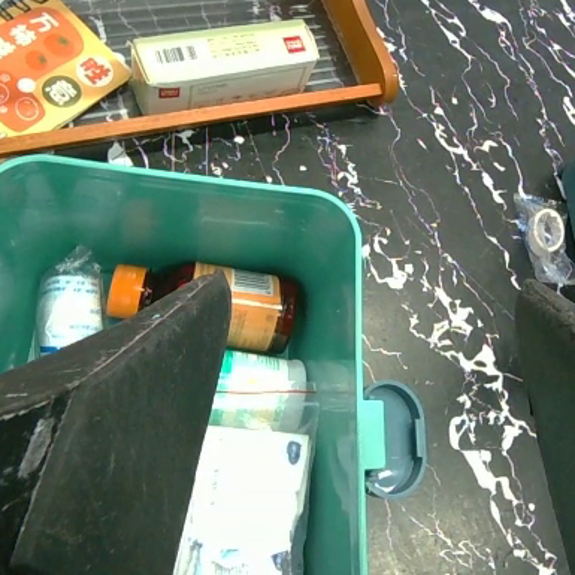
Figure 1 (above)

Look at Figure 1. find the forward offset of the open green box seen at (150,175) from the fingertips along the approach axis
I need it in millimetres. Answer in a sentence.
That'd be 92 millimeters.
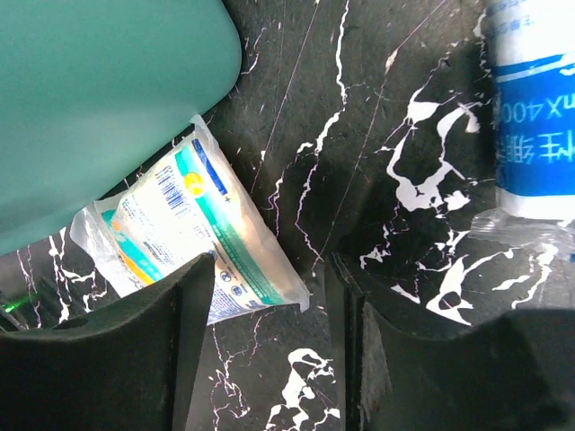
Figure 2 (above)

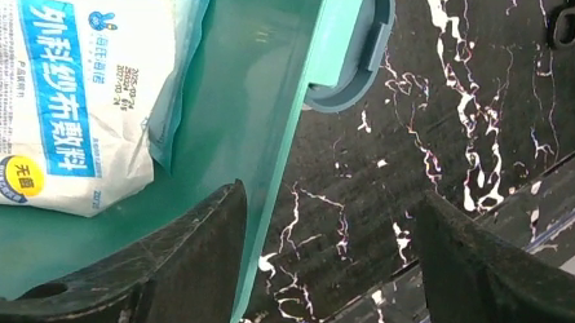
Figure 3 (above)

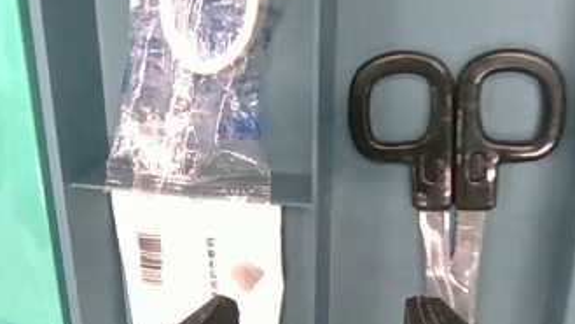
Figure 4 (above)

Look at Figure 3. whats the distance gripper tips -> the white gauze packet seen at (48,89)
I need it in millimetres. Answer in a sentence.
The white gauze packet seen at (48,89) is 109 millimeters away.
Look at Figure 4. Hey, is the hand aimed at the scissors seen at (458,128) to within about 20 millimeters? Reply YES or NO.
NO.
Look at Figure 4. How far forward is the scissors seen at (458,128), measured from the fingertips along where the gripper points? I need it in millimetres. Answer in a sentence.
The scissors seen at (458,128) are 69 millimeters ahead.
